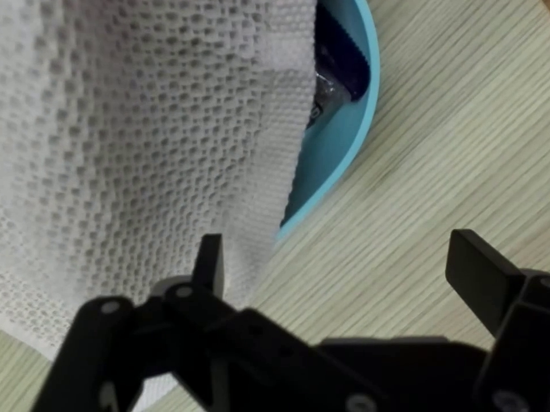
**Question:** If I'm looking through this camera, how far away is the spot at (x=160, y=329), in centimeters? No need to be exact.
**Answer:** It's roughly 11 cm from the lens.

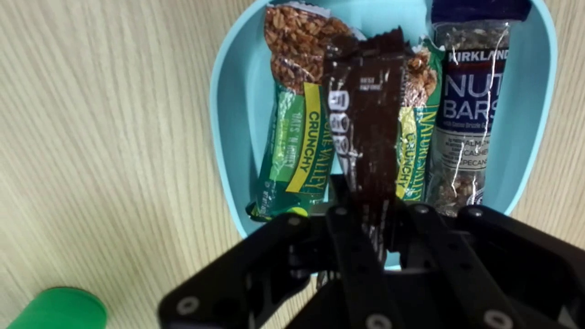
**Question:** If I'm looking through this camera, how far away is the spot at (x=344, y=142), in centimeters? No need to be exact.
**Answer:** It's roughly 13 cm from the lens.

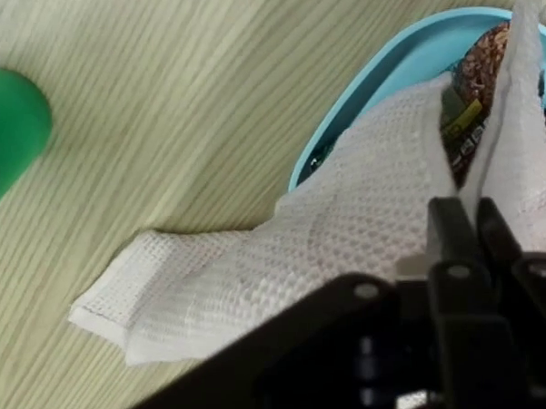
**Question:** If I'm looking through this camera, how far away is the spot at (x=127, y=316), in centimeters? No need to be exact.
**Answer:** It's roughly 45 cm from the lens.

